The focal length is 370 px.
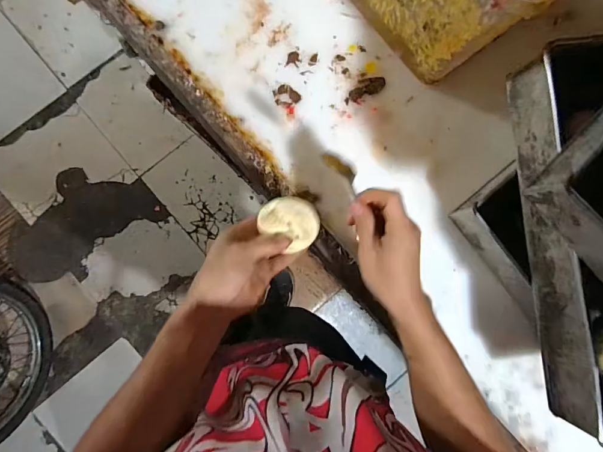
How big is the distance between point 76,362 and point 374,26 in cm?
139.4

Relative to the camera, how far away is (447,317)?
19.98 inches

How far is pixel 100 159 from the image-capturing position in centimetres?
131.0

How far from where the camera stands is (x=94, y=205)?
1308mm

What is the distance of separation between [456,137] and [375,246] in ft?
0.806

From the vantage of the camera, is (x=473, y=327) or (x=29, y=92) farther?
(x=29, y=92)

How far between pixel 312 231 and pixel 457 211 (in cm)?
21.7

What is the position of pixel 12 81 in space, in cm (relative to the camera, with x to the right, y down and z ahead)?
(-100.4, -50.3, 127.4)

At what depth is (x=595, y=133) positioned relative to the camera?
1.200ft

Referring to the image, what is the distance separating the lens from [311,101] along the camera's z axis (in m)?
0.499

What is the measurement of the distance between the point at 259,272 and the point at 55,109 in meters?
1.288

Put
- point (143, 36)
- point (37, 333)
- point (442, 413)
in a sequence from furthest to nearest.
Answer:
1. point (37, 333)
2. point (143, 36)
3. point (442, 413)

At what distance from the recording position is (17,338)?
124.1 centimetres

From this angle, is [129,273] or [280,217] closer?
[280,217]

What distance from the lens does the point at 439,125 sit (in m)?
0.521

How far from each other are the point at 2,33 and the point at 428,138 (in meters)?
1.535

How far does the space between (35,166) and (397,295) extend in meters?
1.380

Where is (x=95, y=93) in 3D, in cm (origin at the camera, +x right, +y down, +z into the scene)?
(-72.8, -46.8, 130.1)

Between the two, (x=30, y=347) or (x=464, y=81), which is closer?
(x=464, y=81)

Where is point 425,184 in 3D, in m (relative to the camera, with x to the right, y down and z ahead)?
(0.170, -0.056, 0.519)

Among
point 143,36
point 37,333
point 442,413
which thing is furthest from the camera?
point 37,333

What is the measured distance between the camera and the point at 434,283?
1.685 feet

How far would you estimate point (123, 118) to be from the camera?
1.314 meters
